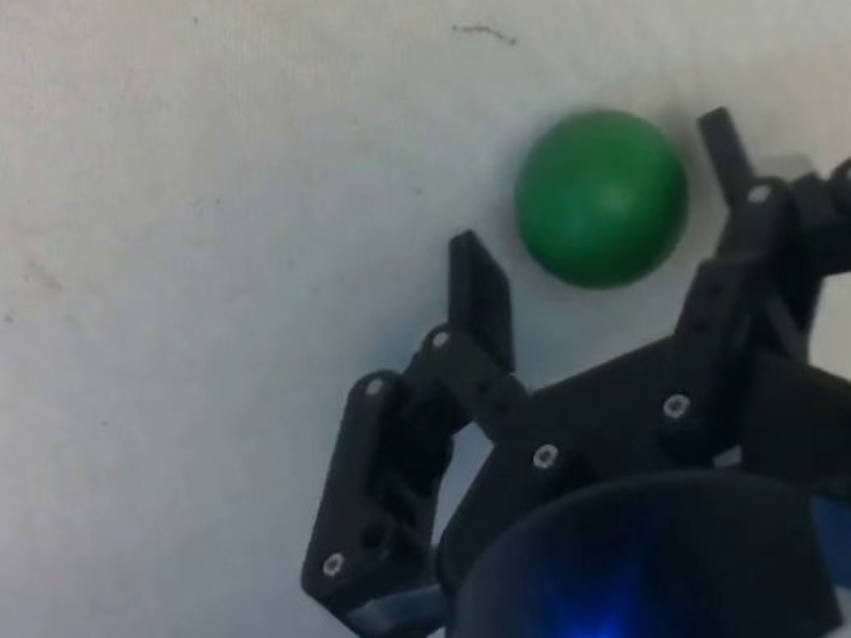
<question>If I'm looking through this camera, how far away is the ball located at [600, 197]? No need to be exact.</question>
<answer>Approximately 24 centimetres.</answer>
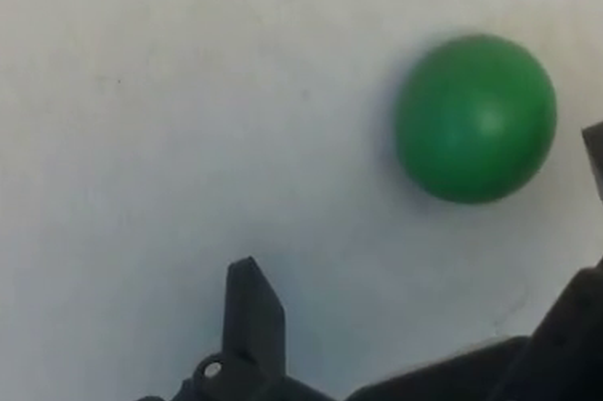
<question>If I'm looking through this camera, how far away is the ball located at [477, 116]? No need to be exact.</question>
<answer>Approximately 26 centimetres.</answer>
